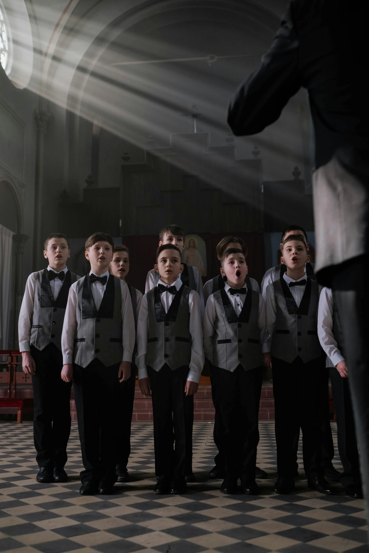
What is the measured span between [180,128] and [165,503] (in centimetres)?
1549

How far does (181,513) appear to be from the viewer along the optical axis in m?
2.69

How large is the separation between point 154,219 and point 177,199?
0.87 m

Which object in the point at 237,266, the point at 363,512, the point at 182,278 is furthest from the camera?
the point at 182,278

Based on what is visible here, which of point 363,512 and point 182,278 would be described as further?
point 182,278

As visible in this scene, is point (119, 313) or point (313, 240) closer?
point (119, 313)

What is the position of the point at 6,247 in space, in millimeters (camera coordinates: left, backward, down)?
(4342, -12963, -714)

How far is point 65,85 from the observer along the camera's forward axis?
1604cm

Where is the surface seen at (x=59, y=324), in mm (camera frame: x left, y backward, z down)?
(884, -3766, 339)

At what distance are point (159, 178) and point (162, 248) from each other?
1174 centimetres

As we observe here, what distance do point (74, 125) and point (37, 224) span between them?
3.86 meters

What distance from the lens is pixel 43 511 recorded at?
2.76 meters

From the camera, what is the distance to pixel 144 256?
47.4 feet

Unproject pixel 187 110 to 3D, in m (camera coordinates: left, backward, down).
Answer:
(-0.09, -17.29, -5.42)

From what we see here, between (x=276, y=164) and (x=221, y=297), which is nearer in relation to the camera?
(x=221, y=297)

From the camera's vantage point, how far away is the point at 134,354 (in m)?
3.67

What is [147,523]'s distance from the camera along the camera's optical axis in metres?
2.52

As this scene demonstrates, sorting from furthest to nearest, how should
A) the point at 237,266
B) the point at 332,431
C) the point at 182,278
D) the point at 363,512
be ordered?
the point at 332,431 → the point at 182,278 → the point at 237,266 → the point at 363,512

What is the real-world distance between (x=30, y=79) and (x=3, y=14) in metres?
1.83

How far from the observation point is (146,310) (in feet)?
11.3

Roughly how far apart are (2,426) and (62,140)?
10571 mm

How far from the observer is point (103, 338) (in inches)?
130

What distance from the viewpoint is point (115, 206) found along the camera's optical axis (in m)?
15.2
